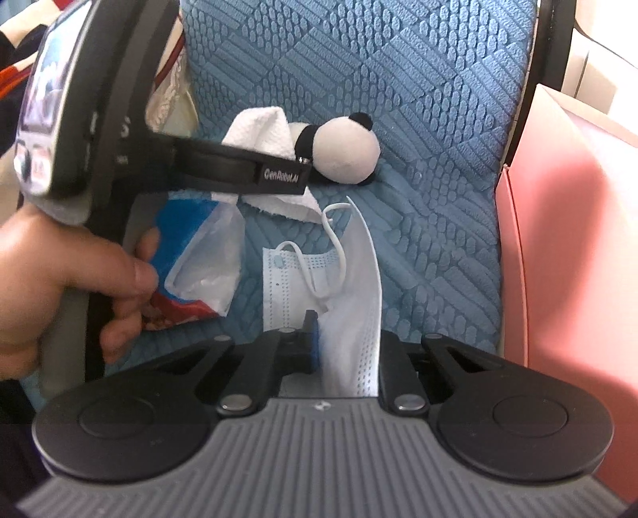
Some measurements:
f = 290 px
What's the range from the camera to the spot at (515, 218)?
About 18.6cm from the camera.
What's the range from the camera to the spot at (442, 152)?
About 25.8cm from the camera.
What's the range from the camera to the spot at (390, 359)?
About 7.4cm from the camera.
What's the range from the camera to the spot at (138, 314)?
About 12.2cm from the camera.
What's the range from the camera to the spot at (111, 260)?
About 8.9cm from the camera.
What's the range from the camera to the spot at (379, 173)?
About 25.8cm from the camera.
